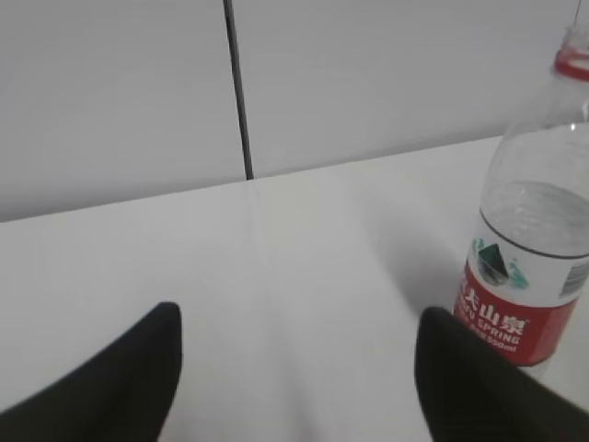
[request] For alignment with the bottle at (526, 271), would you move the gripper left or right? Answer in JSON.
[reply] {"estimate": "right"}
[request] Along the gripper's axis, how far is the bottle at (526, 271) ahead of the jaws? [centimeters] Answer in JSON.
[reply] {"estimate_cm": 9.6}
